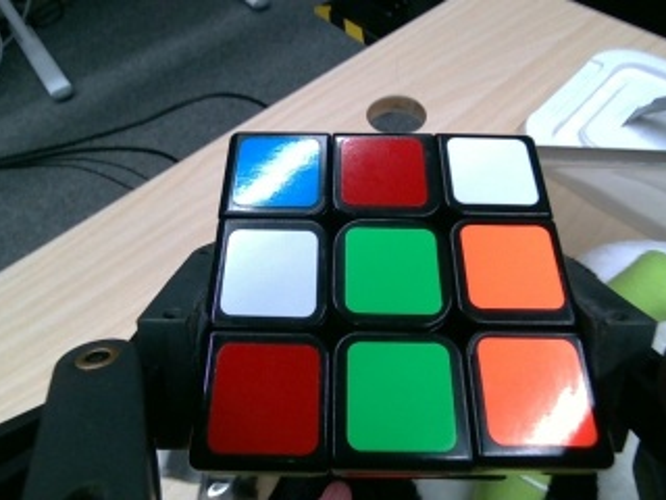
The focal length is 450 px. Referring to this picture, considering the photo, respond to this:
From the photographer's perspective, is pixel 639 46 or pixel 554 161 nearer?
pixel 554 161

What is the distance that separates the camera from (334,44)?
1.521 m

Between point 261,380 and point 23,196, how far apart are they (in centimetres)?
141.7

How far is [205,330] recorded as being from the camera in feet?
0.241

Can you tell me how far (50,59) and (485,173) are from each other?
1.810 m

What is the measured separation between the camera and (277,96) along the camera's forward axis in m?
1.386

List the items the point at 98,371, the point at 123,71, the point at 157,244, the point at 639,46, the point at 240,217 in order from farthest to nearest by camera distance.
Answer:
the point at 123,71 > the point at 639,46 > the point at 157,244 > the point at 240,217 > the point at 98,371

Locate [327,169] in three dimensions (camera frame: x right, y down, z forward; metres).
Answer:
(-0.001, -0.016, 0.088)

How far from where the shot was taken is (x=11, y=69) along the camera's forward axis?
1.526 m

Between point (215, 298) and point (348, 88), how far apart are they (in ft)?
1.186

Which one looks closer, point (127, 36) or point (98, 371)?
point (98, 371)

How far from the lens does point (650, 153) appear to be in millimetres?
170

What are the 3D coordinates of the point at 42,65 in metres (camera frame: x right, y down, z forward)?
(-0.955, -0.606, 1.463)

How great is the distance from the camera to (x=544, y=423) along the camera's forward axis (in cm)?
6.7

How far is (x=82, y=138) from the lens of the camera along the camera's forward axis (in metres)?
1.321

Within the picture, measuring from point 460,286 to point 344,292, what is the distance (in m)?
0.020

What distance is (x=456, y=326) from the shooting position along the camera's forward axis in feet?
0.247
